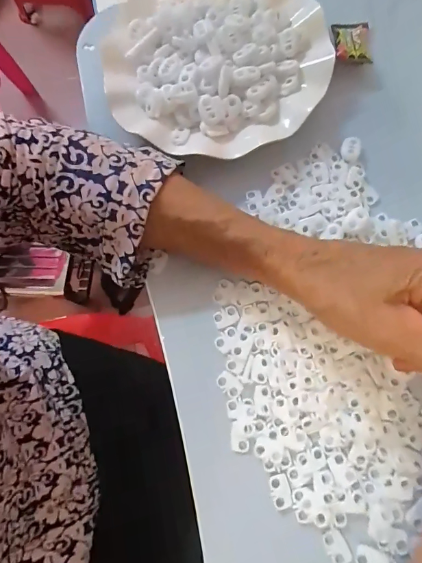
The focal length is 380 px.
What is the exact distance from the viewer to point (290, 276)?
0.706ft

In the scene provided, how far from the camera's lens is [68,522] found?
1.124ft

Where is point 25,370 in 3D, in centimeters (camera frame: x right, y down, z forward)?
(-16.8, 7.9, 36.7)

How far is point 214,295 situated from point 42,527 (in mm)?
237

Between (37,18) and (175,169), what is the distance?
5.608 feet

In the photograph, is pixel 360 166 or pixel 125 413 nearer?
pixel 360 166

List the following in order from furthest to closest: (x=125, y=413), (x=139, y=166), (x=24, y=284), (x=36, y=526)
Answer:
(x=24, y=284)
(x=125, y=413)
(x=36, y=526)
(x=139, y=166)

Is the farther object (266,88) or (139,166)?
(266,88)

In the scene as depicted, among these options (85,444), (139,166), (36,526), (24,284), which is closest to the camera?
(139,166)

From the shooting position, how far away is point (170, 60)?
29.8 cm

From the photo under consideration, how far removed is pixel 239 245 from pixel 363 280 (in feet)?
0.242

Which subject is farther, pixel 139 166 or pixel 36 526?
pixel 36 526

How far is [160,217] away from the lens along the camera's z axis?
0.808 ft

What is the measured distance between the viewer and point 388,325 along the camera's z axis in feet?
0.607

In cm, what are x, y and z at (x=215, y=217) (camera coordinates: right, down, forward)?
(0.3, -4.1, 23.9)

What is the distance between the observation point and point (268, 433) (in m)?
0.259

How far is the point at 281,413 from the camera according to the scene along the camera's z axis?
25.9 centimetres

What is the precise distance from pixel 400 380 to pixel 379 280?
95mm

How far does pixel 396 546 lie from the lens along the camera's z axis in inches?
9.43

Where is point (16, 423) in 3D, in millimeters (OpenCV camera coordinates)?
(-167, 120, 355)

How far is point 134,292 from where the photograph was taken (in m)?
1.075

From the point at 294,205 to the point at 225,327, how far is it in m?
0.104
